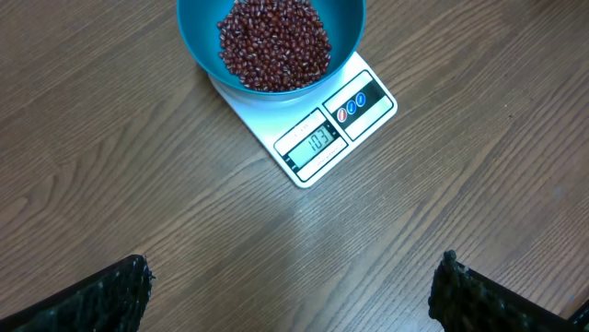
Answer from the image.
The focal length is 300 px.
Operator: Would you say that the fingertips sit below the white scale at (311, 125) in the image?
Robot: Yep.
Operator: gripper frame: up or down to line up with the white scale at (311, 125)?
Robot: Down.
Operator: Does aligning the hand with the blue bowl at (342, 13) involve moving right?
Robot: Yep.
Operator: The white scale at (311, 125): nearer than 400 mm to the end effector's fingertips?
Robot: Yep.
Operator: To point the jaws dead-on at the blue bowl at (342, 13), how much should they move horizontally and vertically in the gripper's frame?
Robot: Right by 48 mm and up by 79 mm.
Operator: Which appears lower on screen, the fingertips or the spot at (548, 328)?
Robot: The spot at (548, 328).
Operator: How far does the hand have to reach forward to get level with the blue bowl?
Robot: About 274 mm.
